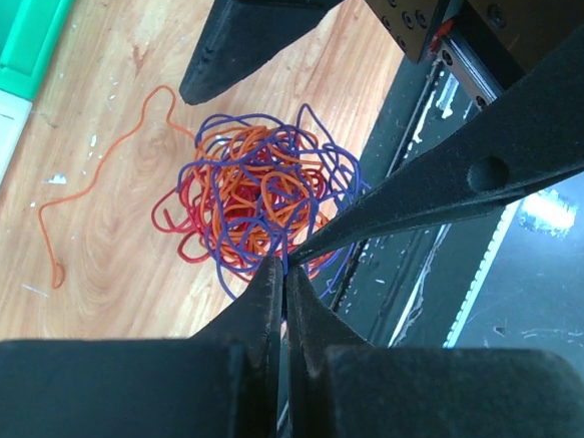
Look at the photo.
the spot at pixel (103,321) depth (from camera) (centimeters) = 36.6
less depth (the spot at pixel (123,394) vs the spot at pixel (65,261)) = spot at pixel (123,394)
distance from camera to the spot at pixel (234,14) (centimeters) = 13.4
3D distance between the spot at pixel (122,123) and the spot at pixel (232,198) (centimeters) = 19.3
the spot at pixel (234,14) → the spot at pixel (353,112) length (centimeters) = 25.9
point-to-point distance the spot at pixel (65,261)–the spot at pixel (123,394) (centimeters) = 36.6
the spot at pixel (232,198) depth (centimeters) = 20.3
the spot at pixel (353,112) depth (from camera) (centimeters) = 38.1
